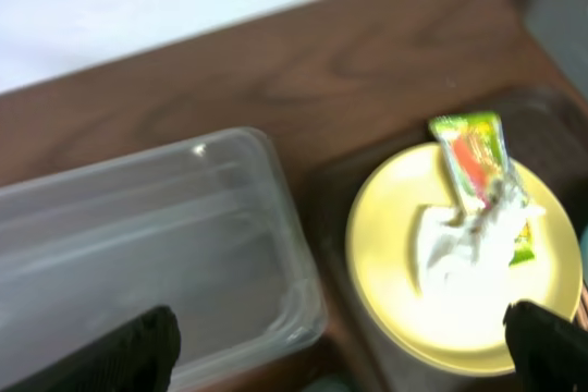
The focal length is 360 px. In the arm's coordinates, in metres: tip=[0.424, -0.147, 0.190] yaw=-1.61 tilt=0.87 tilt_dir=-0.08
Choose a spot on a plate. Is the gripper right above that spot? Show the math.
Plate: at (449, 333)
Where the gripper would land: (323, 342)
Offset right in the picture ≈ 0.097 m
Offset up in the picture ≈ 0.006 m
Picture right, in the arm's axes = (cos(yaw), sin(yaw)) = (cos(-1.61), sin(-1.61)) = (-0.039, -0.999)
Picture up, in the arm's axes = (-sin(yaw), cos(yaw)) = (0.999, -0.039)
Move = offset right × picture right + offset up × picture up = 0.097 × (-0.039, -0.999) + 0.006 × (0.999, -0.039) = (0.002, -0.097) m
New position = tip + move = (0.424, -0.147) + (0.002, -0.097) = (0.426, -0.244) m
Distance to move = √(0.002² + (-0.097)²) = 0.097 m
Lined up (within 0.02 m)? 0.097 ≥ 0.02, so no
